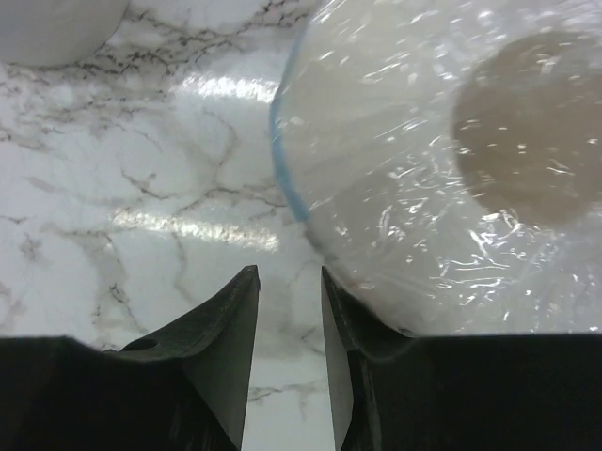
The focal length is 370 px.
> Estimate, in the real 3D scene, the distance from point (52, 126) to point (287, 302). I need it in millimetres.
165
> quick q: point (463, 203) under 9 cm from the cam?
no
